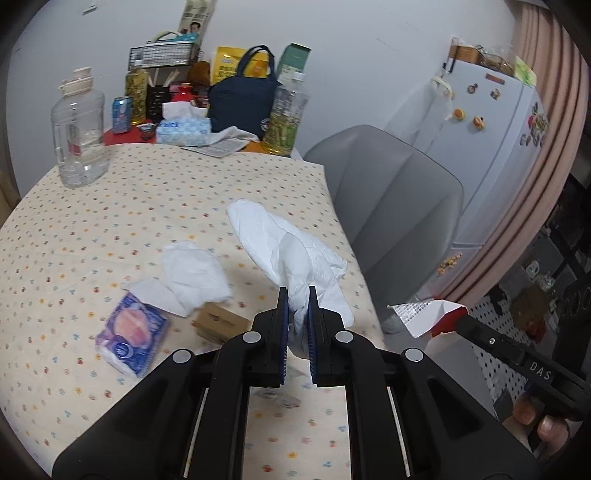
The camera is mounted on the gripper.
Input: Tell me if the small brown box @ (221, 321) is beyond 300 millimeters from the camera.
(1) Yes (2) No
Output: 2
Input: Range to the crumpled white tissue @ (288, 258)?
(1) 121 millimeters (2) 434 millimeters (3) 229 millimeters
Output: 1
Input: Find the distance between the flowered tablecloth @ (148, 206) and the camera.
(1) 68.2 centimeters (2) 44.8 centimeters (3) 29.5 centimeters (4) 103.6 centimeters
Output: 3
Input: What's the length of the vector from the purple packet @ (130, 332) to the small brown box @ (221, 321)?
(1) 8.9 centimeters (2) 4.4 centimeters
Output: 1
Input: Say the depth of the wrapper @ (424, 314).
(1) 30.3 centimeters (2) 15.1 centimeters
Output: 2
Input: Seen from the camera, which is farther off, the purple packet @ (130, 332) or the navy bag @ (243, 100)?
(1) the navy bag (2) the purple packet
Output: 1
